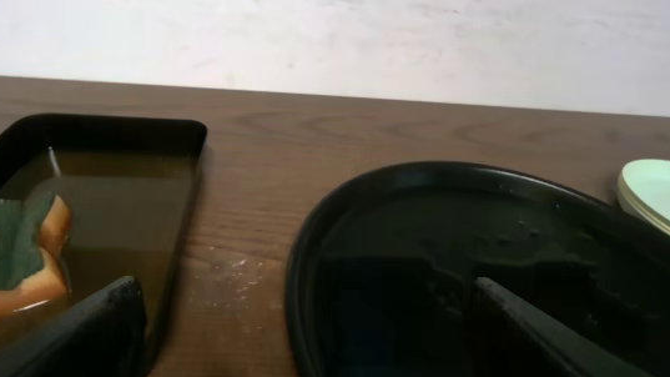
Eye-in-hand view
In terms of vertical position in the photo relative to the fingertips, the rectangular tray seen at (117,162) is further up.
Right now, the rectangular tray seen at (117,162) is 37.3 centimetres from the gripper tips.
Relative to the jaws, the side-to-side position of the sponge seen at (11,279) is 18.5 centimetres to the left.
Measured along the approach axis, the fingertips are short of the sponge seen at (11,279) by 12.2 centimetres.
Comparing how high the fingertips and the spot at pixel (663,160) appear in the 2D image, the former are lower.
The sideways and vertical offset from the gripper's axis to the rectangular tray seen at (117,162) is 19.2 centimetres to the left and 11.7 centimetres down.
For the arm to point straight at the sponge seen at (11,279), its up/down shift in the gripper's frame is 11.0 centimetres down.
